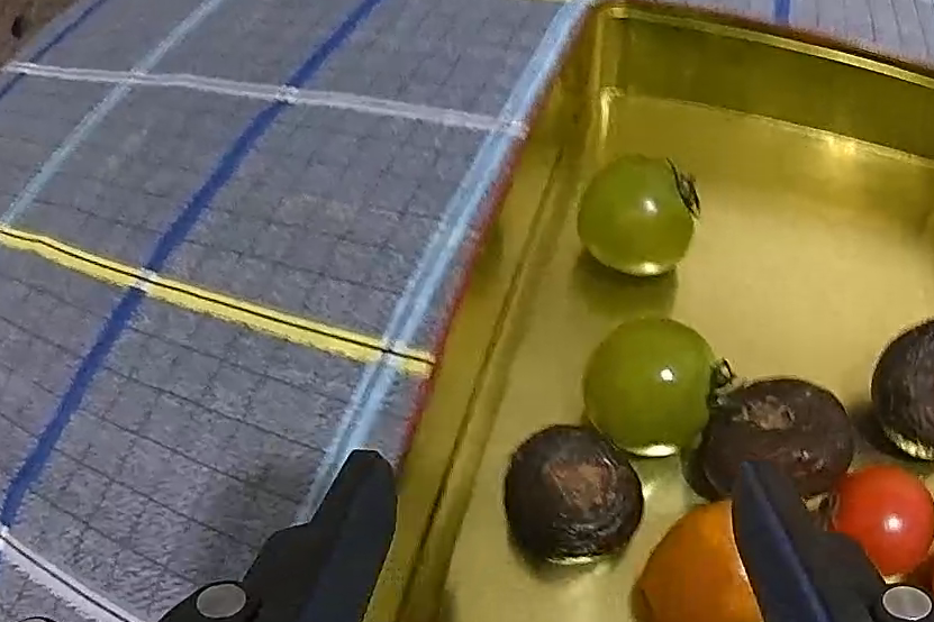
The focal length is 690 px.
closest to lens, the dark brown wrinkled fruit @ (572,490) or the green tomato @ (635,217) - the dark brown wrinkled fruit
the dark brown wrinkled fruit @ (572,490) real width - 0.033 m
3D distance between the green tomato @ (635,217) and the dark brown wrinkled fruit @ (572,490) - 0.084 m
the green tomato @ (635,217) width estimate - 0.035 m
